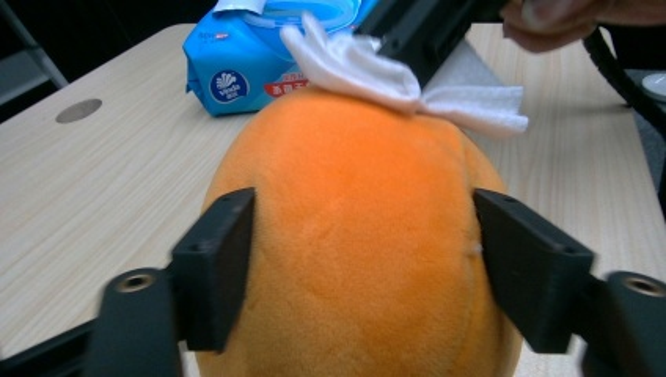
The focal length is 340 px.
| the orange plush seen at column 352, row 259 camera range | 0.08m |
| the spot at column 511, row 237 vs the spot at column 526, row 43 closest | The spot at column 511, row 237 |
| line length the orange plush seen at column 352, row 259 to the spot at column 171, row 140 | 0.28m |
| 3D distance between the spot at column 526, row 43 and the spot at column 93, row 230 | 0.30m |
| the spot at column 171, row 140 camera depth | 0.31m |
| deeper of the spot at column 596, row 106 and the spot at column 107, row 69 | The spot at column 107, row 69 |
